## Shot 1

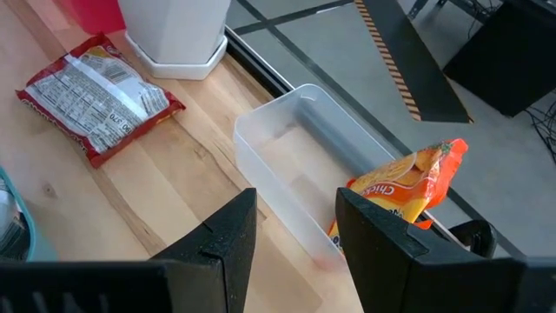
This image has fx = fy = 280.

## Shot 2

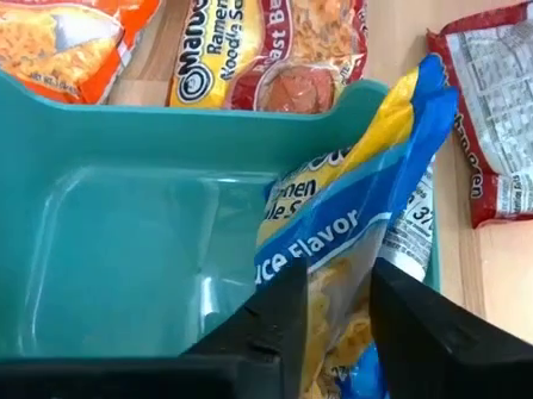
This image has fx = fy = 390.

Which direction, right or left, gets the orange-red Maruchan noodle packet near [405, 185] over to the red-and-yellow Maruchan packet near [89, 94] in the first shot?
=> left
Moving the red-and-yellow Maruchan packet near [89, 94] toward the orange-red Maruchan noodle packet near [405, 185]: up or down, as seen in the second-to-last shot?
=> down
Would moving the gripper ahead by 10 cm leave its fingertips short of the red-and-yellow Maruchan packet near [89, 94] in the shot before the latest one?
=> Yes
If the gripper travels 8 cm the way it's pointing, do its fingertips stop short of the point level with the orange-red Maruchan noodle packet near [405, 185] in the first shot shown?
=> Yes
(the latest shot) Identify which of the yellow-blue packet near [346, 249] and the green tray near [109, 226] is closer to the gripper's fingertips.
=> yellow-blue packet
